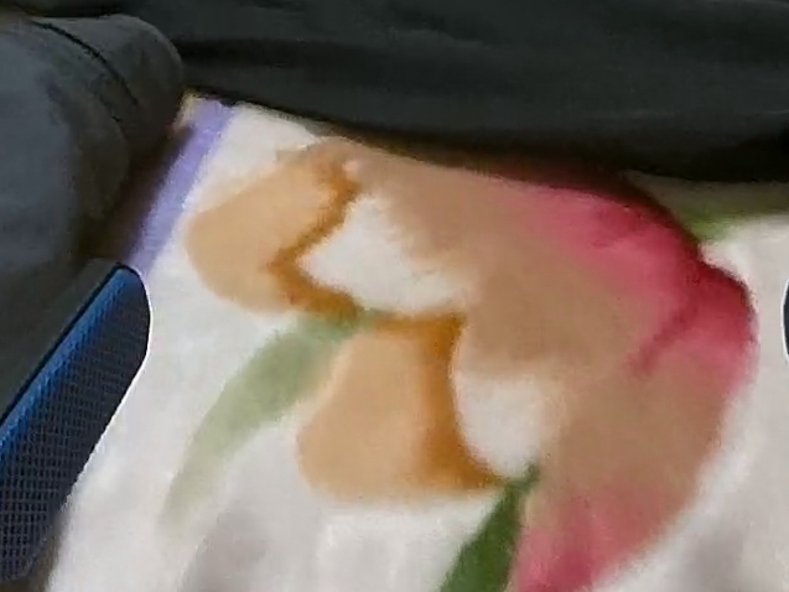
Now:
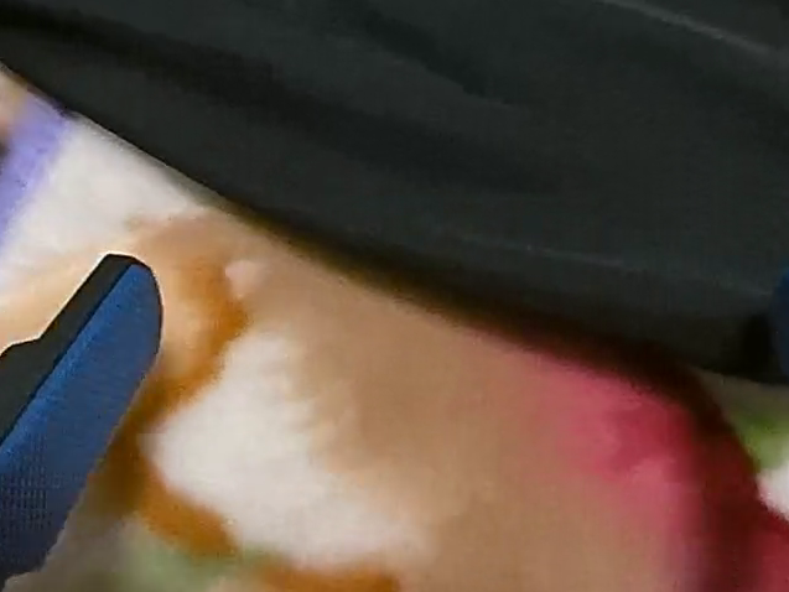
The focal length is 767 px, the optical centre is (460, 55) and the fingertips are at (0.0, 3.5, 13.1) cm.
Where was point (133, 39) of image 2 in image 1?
[264, 48]
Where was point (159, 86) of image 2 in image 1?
[284, 73]
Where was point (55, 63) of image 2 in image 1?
[215, 72]
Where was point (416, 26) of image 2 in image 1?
[444, 14]
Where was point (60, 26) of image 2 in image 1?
[212, 50]
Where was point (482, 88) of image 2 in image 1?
[489, 40]
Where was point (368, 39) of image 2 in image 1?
[417, 26]
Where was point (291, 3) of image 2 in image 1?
[364, 14]
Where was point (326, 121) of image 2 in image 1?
[394, 72]
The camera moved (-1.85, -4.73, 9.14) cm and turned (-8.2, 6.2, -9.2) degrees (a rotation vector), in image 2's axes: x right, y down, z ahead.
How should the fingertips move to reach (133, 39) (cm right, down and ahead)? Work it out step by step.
In image 1: (264, 48)
Lens distortion: significant, but it mostly cancels in the depth
Without the rotation = (264, 48) rotated by (8.2, -6.2, 9.2) degrees = (182, -104)
Shift in y = -104 - 39 = -143 px
Pixels from centre = -104 - 55 = -159 px
Depth = (focal length × move down - pixels from centre × move ahead) / shift = (767 × (-4.73) - (-159) × 9.14) / (-143) = (-3627.91 - (-1453.26)) / (-143) = -2174.65 / (-143) = 15.2 cm
Right of the camera ≈ -6.9 cm
Down from the camera ≈ -0.4 cm
From the fingertips = (right, down, depth) - fingertips = (-6.9, -0.4, 15.2) - (0.0, 3.5, 13.1) = (-6.9, -3.9, 2.1) cm
Between the fingers? no
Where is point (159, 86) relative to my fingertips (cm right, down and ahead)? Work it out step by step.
In image 1: (284, 73)
Lens distortion: significant, but it mostly cancels in the depth
Without the rotation = (284, 73) rotated by (8.2, -6.2, 9.2) degrees = (200, -75)
Shift in y = -75 - 86 = -161 px
Pixels from centre = -75 - 55 = -130 px
Depth = (focal length × move down - pixels from centre × move ahead) / shift = (767 × (-4.73) - (-130) × 9.14) / (-161) = (-3627.91 - (-1188.2)) / (-161) = -2439.71 / (-161) = 15.2 cm
Right of the camera ≈ -6.3 cm
Down from the camera ≈ 0.6 cm
From the fingertips = (right, down, depth) - fingertips = (-6.3, 0.6, 15.2) - (0.0, 3.5, 13.1) = (-6.3, -2.9, 2.1) cm
Between the fingers? no
